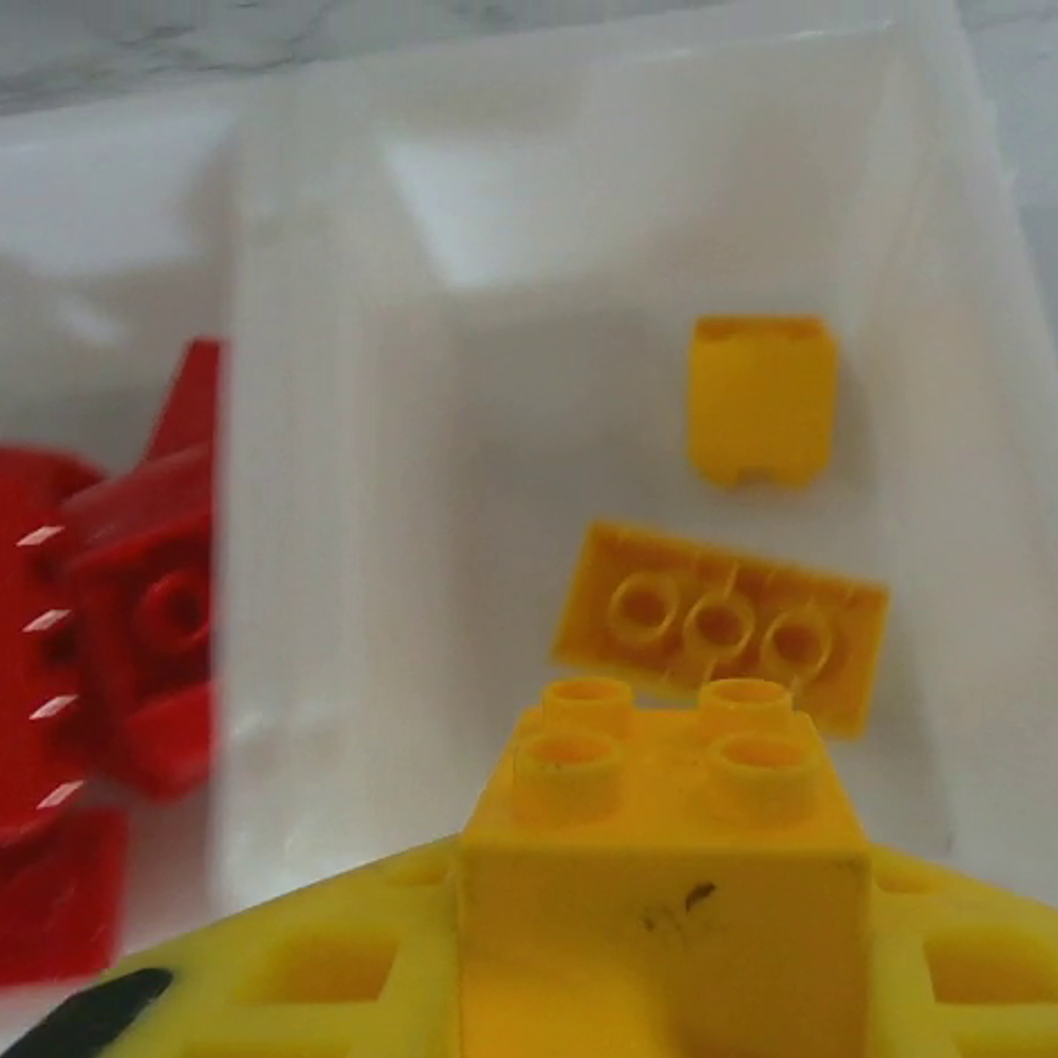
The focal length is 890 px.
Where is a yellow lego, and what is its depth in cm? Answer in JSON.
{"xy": [763, 370], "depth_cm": 18.8}
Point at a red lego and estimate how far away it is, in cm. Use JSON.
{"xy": [32, 906], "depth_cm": 17.0}
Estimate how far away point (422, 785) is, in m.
0.15
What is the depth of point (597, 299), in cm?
22.5
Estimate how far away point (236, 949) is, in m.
0.07
